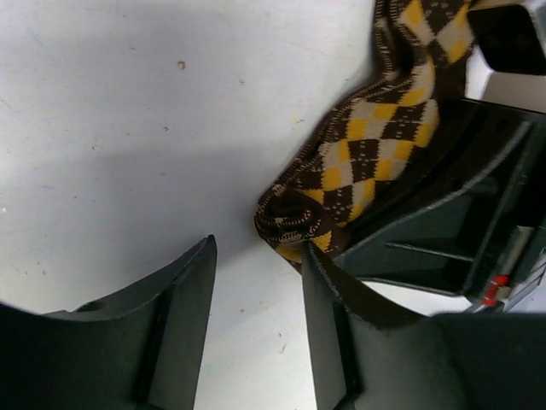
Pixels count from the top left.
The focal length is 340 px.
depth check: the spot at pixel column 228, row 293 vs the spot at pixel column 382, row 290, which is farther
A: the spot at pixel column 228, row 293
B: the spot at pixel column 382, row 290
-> B
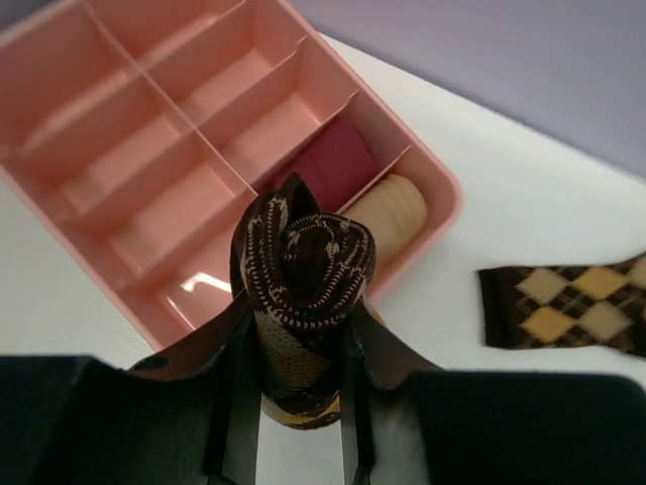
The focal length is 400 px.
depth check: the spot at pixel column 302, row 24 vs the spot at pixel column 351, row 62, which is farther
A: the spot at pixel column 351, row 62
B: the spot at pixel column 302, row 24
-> A
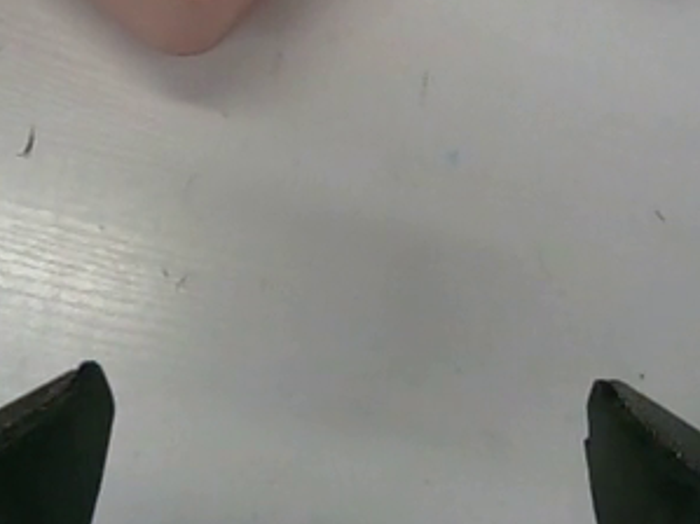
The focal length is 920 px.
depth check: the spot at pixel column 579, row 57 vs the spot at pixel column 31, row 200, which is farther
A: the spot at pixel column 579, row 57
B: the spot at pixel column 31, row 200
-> A
